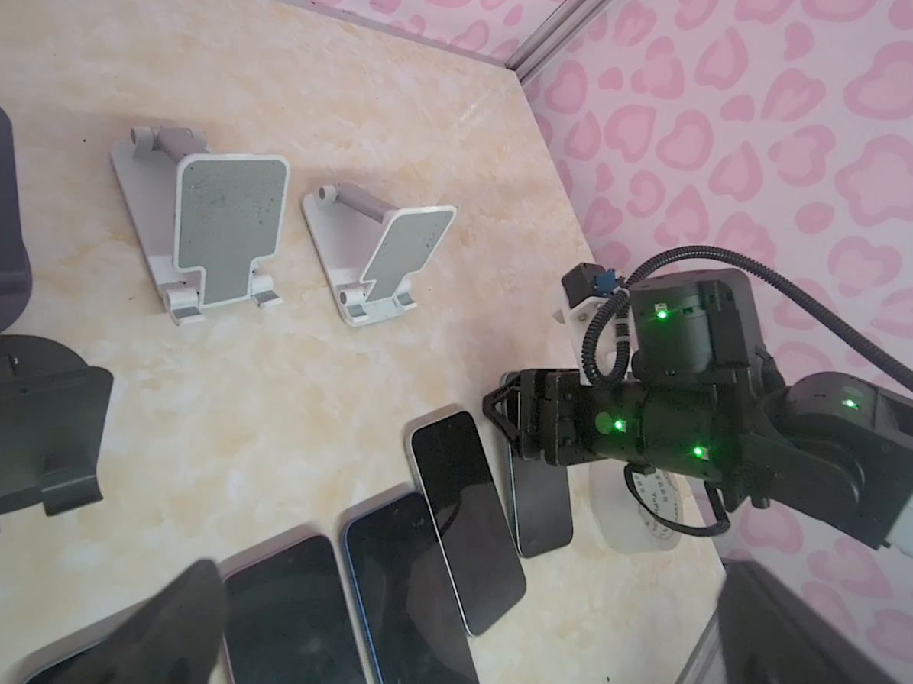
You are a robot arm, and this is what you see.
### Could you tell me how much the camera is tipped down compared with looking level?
Around 45 degrees.

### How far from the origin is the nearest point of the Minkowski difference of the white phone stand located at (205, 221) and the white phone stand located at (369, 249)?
Around 5.1 centimeters.

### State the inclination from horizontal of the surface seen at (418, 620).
Around 1 degree.

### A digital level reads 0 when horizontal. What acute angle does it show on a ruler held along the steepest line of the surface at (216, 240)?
Around 57 degrees.

